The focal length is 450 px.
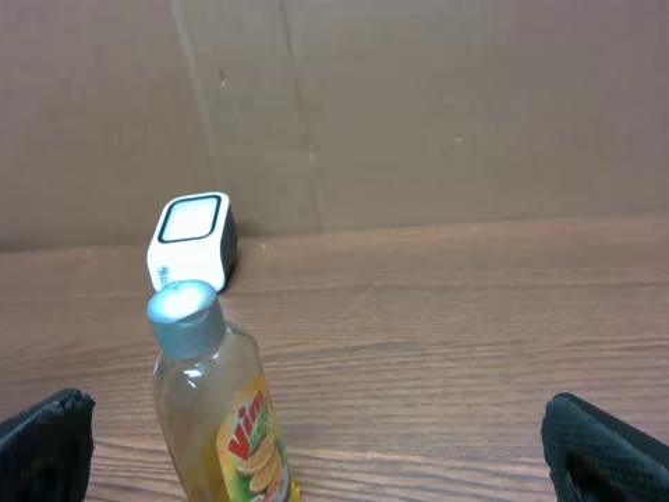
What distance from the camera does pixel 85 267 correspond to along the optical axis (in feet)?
2.210

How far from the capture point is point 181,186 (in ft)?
2.212

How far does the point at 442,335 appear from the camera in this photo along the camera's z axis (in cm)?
40.7

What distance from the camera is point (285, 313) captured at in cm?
47.9

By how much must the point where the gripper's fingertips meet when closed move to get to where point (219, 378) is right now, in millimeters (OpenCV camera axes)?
(-53, 26, 118)

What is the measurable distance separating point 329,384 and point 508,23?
43.1cm

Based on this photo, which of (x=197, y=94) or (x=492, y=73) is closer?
(x=492, y=73)

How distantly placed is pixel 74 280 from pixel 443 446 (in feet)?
1.846

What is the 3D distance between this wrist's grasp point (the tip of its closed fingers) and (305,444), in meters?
0.249

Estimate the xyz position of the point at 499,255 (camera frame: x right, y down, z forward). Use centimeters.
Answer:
(18.9, 0.6, 52.0)

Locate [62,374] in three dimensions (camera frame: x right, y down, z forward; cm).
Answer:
(-26.8, 12.2, 43.9)

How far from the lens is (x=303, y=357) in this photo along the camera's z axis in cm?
40.9

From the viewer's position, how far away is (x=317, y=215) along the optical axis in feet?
2.145

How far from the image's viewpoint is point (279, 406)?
1.172 feet

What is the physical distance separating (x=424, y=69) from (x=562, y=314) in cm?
31.8

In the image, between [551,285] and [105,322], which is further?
[105,322]

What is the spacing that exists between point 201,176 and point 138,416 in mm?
381

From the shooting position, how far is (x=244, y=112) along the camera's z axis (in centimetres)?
60.3

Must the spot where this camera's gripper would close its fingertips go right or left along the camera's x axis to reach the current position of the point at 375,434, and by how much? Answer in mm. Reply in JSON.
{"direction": "right", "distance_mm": 31}

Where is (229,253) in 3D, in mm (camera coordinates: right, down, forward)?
(-132, 3, 567)

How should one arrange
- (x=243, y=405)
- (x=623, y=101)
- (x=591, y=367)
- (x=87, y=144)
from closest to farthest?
(x=243, y=405), (x=591, y=367), (x=623, y=101), (x=87, y=144)

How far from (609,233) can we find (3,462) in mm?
594

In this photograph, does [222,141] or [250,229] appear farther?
[250,229]

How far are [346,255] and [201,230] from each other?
0.593 ft

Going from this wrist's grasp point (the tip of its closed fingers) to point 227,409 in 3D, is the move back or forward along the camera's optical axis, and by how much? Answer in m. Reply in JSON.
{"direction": "forward", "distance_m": 0.120}

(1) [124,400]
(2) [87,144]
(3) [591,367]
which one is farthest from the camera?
(2) [87,144]

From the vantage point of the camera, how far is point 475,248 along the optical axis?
54.6cm
